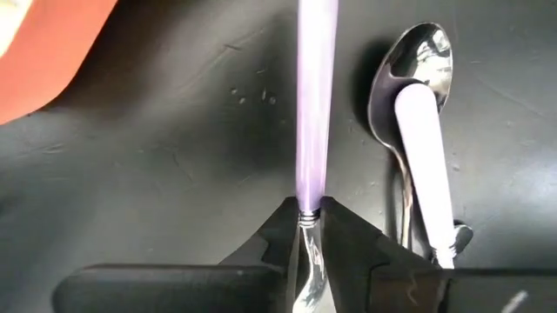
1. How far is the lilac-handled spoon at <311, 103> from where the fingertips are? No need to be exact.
About 4 centimeters.
